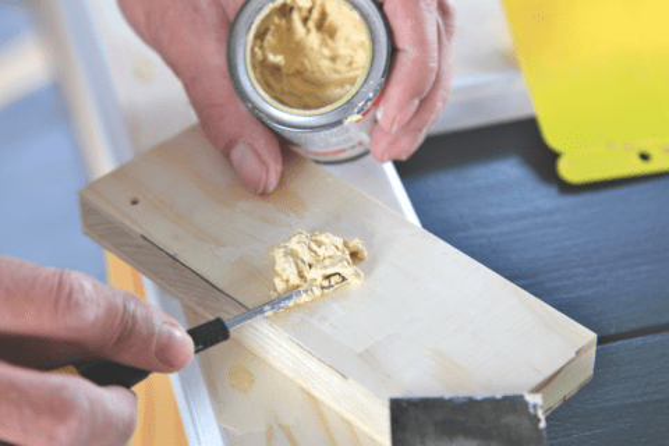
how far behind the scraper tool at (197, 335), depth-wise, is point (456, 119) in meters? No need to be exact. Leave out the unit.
0.12
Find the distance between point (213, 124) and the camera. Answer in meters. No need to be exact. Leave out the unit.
0.40
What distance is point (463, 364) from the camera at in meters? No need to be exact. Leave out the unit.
0.31
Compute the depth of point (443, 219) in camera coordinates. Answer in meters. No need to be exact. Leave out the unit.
0.41
